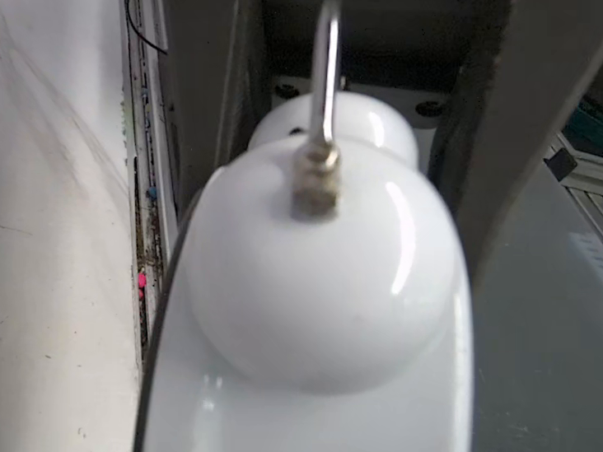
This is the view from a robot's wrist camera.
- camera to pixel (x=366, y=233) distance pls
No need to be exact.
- 7 centimeters.
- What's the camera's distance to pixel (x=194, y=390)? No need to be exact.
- 7 centimeters.
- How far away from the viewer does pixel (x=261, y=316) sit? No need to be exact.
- 7 centimeters.
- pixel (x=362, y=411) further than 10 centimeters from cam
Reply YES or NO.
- NO.
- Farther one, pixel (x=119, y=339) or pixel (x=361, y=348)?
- Pixel (x=119, y=339).
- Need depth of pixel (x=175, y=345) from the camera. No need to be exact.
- 8 centimeters.
